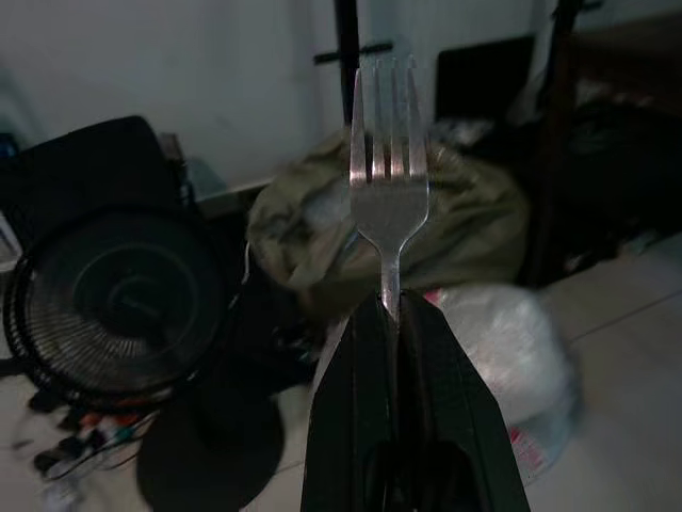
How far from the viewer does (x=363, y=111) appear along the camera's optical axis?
13.9 centimetres

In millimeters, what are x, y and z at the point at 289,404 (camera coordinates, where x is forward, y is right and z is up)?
(1041, -128, -371)

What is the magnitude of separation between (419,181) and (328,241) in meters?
0.719

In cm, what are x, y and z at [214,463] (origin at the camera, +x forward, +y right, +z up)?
(91.6, -27.1, -45.2)

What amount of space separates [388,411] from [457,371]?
0.016 metres

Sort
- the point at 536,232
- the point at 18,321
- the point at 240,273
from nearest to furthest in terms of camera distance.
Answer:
the point at 18,321, the point at 240,273, the point at 536,232

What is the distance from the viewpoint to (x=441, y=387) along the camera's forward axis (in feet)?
0.239

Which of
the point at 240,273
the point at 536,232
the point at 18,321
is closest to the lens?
the point at 18,321

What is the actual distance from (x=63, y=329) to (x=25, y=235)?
2.450ft

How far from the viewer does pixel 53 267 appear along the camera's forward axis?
0.625m

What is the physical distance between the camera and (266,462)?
91.5cm

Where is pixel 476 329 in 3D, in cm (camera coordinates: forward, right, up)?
(80.8, 25.0, -14.7)

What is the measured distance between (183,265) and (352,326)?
69.2 centimetres

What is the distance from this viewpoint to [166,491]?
882mm

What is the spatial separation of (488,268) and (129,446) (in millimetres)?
890

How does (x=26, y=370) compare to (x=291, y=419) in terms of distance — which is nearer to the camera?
(x=26, y=370)

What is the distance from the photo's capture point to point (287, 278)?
2.754ft

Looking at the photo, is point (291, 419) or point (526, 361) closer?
point (526, 361)

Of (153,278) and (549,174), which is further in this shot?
(549,174)

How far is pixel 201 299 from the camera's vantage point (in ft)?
2.428

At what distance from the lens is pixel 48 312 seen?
2.026ft

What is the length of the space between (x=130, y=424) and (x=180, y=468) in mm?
182

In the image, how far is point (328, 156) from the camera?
104.8cm
